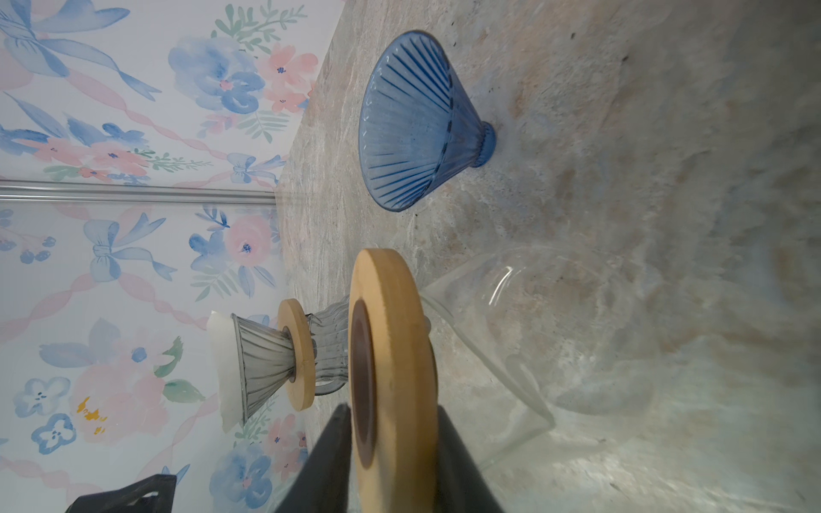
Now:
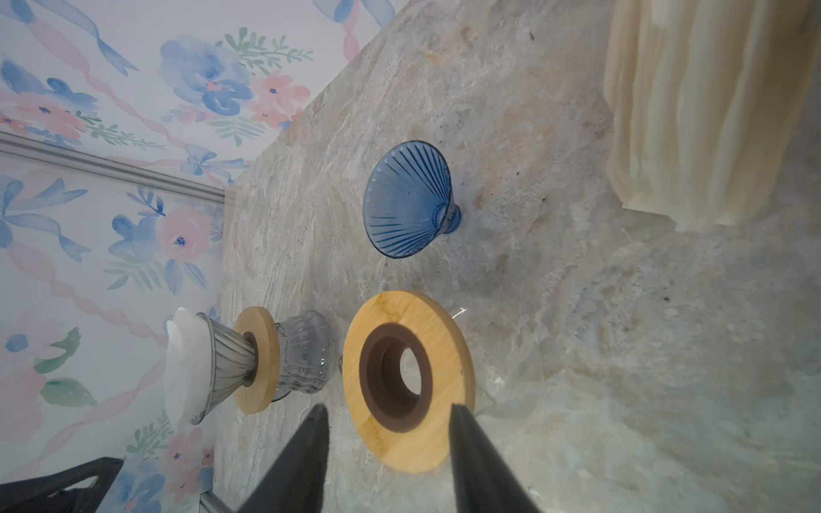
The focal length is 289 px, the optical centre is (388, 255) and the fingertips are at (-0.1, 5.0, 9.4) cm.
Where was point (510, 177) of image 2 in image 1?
[562, 47]
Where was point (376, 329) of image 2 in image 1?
[354, 309]
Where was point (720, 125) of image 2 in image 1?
out of view
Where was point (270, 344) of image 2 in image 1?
[300, 337]
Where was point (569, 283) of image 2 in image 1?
[696, 186]
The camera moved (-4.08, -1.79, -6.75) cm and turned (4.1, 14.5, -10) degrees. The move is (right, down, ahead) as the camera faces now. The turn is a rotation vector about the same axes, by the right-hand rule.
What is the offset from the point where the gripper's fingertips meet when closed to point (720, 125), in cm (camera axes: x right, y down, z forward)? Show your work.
Match in image 1: out of view, so can't triangulate
Depth by eye ≈ 12.7 cm
Right of the camera ≈ 14.7 cm
Down from the camera ≈ -5.4 cm
From the fingertips = (right, down, depth) - fingertips = (14.7, -5.4, 12.7) - (-0.1, 5.0, 9.4) = (14.8, -10.4, 3.3) cm
Between the fingers? no
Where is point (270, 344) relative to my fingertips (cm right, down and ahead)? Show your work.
Match in image 1: (300, 337)
Lens distortion: small
With the camera's turn undone = (300, 337) rotated by (-4.1, -14.5, 10) degrees = (191, 346)
Disparity in x = 191 - 270 = -79 px
Pixels from centre = 191 - 388 = -197 px
Depth = (focal length · move right - pixels from centre · move ahead) / disparity = (289 · (-4.08) - (-197) · (-6.75)) / (-79) = (-1179.12 - 1329.75) / (-79) = -2508.87 / (-79) = 31.8 cm
Right of the camera ≈ -13.0 cm
Down from the camera ≈ 9.1 cm
From the fingertips = (right, down, depth) - fingertips = (-13.0, 9.1, 31.8) - (-0.1, 5.0, 9.4) = (-12.9, 4.1, 22.4) cm
Between the fingers? no
